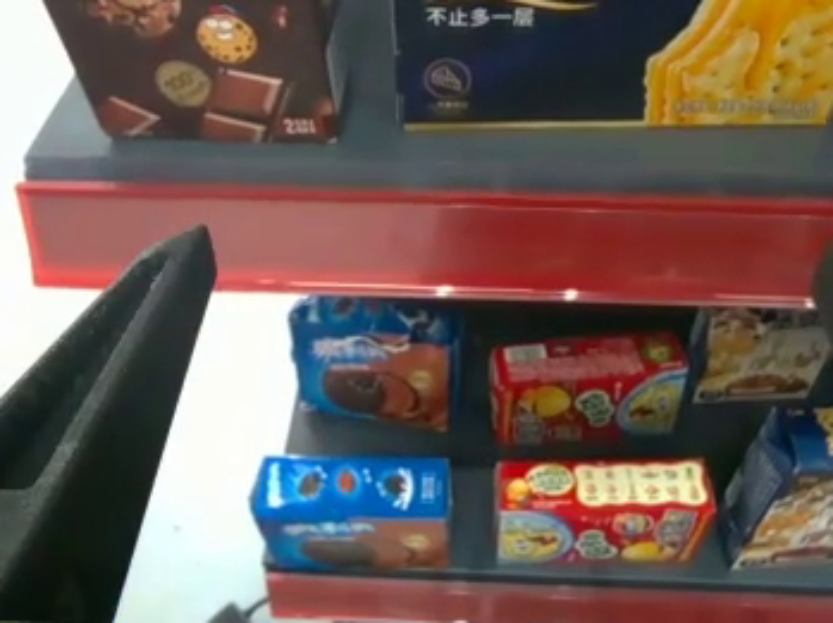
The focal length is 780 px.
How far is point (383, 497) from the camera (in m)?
0.537
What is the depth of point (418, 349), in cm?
60.3
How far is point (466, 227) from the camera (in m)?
0.282
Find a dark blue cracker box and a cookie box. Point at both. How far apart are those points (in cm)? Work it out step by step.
Dark blue cracker box: at (810, 512), depth ≈ 51.1 cm
Cookie box: at (597, 509), depth ≈ 52.4 cm
Offset in the image plane ≈ 13.7 cm
Depth offset = 52.4 - 51.1 = 1.3 cm
Straight-line distance = √(offset in the image plane² + depth offset²) = √(13.7² + 1.3²) = 13.8 cm
